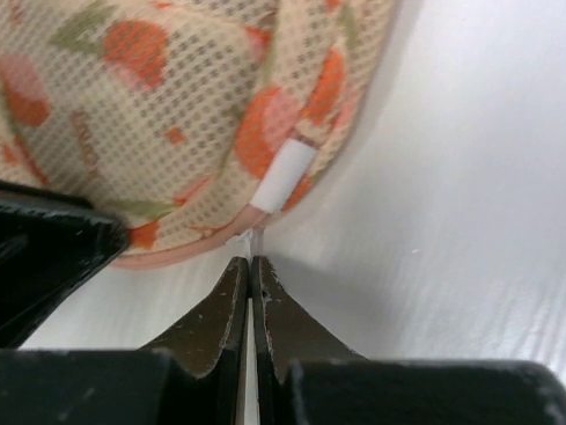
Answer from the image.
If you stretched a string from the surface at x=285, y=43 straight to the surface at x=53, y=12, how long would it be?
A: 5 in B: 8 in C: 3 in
C: 3 in
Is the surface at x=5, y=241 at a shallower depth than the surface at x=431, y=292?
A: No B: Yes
B: Yes
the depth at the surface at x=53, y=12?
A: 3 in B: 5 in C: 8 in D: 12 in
B: 5 in
